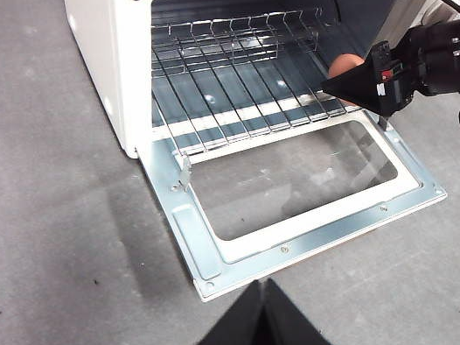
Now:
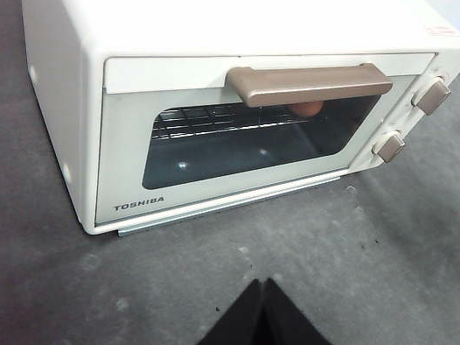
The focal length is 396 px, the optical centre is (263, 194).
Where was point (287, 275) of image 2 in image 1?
[304, 193]
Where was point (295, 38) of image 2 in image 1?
out of view
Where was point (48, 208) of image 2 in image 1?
[96, 139]
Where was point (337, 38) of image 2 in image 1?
out of view
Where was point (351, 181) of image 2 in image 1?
hidden
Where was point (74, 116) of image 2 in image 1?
[108, 50]
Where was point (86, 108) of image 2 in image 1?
[116, 40]
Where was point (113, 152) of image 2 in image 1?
[142, 81]
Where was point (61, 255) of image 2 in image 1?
[110, 177]
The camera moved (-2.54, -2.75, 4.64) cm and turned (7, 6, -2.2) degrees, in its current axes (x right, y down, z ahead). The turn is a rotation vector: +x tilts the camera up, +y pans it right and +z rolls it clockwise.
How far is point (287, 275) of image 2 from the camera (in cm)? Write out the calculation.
Match in image 1: (304, 193)
Lens distortion: small
Corrected for the turn = (304, 193) rotated by (-7, -6, 2.2) degrees = (262, 242)
Shift in y = 242 - 275 = -33 px
Pixels from centre = 242 - 194 = 48 px
Depth = (focal length * move down - pixels from centre * move ahead) / shift = (396 * (-2.75) - 48 * 4.64) / (-33) = (-1089 - 222.72) / (-33) = -1311.72 / (-33) = 39.7 cm
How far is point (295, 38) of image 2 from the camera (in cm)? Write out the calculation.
Match in image 1: out of view, so can't triangulate
Estimated depth ~ 26.8 cm
